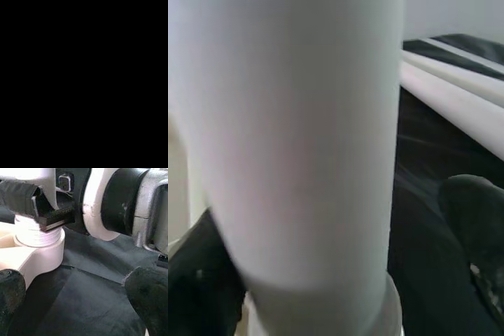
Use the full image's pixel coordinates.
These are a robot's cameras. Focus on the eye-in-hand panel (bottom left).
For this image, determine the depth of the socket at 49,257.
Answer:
0.25 meters
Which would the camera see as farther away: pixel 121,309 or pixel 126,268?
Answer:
pixel 126,268
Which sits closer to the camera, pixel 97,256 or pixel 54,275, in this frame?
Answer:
pixel 54,275
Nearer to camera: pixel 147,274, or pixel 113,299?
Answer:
pixel 147,274
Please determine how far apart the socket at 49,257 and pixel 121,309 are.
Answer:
0.10 meters
